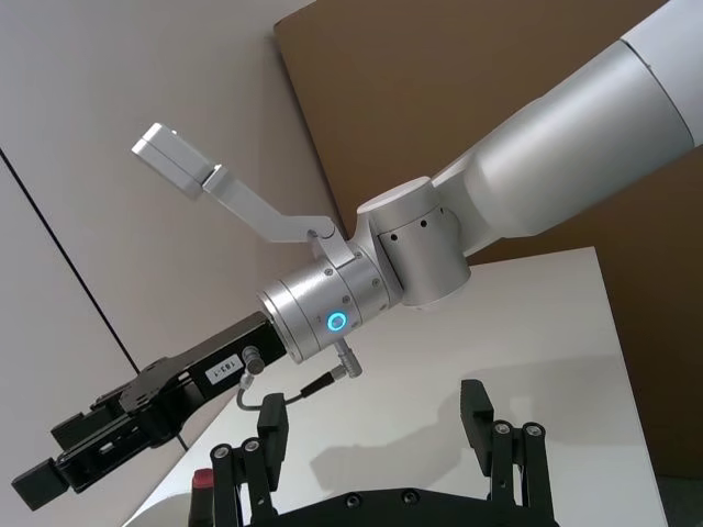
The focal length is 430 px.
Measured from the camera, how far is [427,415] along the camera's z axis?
0.482 metres

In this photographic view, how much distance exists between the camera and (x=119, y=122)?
527 millimetres

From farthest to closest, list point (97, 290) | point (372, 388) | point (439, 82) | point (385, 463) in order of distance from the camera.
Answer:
point (439, 82), point (372, 388), point (97, 290), point (385, 463)

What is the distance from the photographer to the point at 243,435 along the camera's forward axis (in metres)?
0.543

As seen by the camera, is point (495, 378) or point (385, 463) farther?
point (495, 378)

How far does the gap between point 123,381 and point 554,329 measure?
53.4 centimetres

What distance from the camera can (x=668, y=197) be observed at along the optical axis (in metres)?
0.689

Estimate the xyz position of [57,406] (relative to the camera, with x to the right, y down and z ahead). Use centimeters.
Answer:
(-29.2, 14.9, 42.5)

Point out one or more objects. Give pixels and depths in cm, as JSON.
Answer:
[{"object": "brown panel", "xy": [494, 99], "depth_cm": 72.5}]

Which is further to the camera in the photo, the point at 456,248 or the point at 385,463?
the point at 385,463

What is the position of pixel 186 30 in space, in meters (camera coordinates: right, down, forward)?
(-0.248, -0.338, 0.640)

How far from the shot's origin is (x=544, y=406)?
44.9cm

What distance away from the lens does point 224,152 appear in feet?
2.255

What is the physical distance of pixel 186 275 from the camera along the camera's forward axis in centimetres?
58.9

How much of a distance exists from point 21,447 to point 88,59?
0.419 meters

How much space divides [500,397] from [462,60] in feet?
1.759

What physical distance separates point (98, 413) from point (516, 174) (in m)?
0.317

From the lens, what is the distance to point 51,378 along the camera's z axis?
0.423 m
